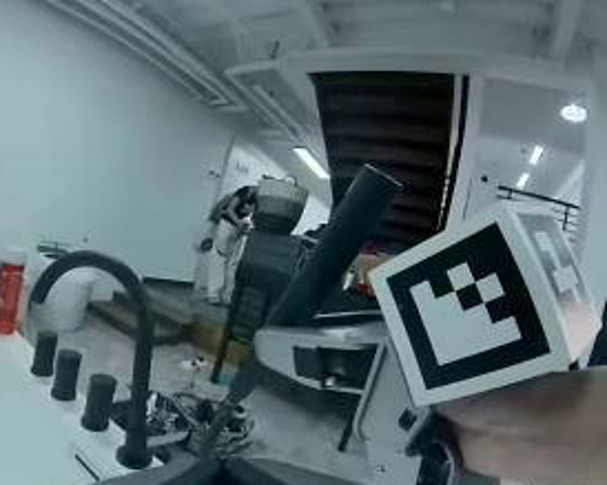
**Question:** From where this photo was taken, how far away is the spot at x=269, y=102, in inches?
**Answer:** 177.6

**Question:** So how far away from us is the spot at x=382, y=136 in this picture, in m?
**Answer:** 4.145

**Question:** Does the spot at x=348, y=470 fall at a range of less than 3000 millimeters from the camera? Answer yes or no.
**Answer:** Yes

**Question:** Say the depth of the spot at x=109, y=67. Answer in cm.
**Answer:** 310.8

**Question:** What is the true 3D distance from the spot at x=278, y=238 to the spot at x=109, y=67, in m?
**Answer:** 2.623

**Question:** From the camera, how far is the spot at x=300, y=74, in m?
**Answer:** 3.778

